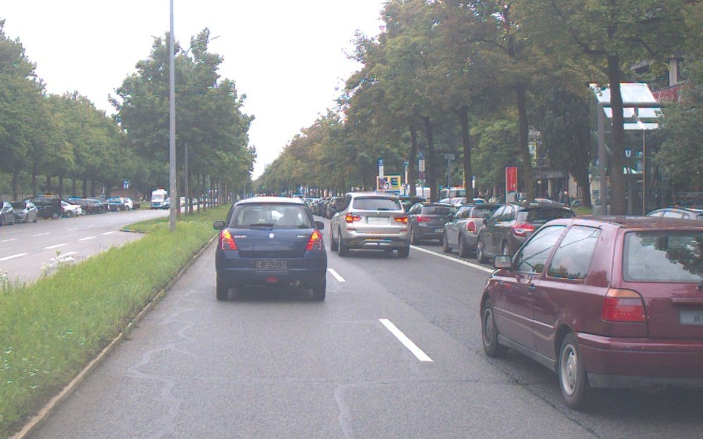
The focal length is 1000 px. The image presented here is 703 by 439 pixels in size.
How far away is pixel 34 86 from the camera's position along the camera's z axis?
7565 cm

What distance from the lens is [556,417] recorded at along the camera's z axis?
282 inches

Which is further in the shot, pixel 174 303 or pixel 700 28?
pixel 700 28

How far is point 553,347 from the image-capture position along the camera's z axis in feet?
26.7

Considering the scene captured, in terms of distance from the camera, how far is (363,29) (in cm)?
5334

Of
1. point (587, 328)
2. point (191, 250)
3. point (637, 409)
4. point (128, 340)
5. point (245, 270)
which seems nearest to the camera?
point (637, 409)

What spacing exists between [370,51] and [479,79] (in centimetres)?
1575

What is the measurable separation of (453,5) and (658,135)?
18.3m

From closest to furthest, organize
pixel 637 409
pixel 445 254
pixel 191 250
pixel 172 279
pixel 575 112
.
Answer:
1. pixel 637 409
2. pixel 172 279
3. pixel 191 250
4. pixel 445 254
5. pixel 575 112

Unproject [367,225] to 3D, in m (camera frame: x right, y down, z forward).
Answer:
(0.39, 0.15, 25.25)

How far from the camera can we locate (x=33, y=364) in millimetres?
6946

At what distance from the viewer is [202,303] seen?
14.2m

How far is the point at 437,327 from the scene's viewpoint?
11832 mm

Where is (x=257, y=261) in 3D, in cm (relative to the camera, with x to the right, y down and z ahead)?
(-133, 56, 1397)

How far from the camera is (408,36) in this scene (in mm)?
39835

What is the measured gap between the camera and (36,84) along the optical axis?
77216 mm

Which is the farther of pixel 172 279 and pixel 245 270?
pixel 172 279

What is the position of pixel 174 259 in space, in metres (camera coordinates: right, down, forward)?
(-3.42, 0.75, 19.17)

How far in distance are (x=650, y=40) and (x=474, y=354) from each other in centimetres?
1625

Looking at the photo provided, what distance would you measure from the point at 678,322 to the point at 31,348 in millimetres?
4626

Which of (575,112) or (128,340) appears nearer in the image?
(128,340)

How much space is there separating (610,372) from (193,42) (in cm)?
4701

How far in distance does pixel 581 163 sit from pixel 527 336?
7240cm
